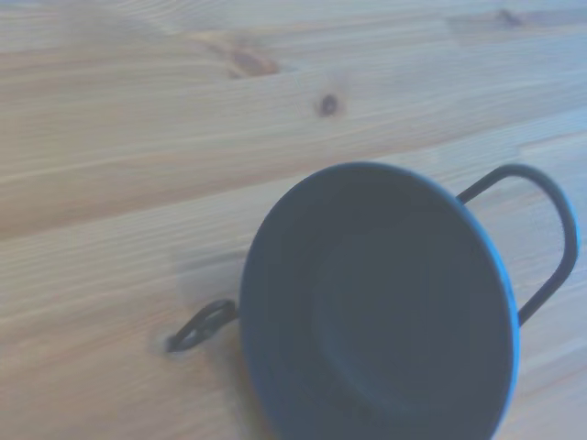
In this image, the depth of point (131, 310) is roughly 28.0 cm.
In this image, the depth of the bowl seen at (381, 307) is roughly 26.8 cm.
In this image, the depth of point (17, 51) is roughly 34.0 cm.
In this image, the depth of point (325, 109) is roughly 37.4 cm.
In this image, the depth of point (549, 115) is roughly 42.0 cm.
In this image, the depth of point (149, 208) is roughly 30.8 cm.
